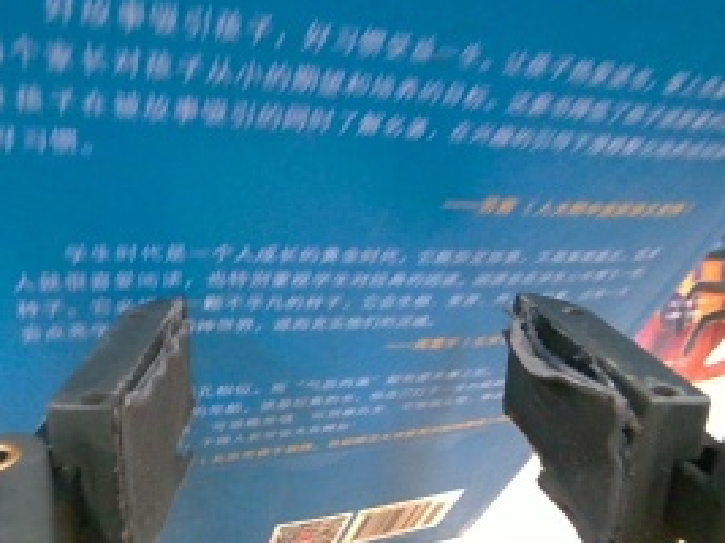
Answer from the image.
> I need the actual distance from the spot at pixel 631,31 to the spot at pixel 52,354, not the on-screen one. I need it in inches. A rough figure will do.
about 5 in
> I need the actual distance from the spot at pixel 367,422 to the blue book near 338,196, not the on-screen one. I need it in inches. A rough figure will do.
about 3 in
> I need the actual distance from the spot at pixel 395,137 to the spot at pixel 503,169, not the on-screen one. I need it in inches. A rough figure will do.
about 1 in
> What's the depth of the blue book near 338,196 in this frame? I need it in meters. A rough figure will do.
about 0.11 m
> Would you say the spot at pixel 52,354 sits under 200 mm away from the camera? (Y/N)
Y
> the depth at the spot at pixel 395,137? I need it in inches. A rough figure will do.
about 4 in
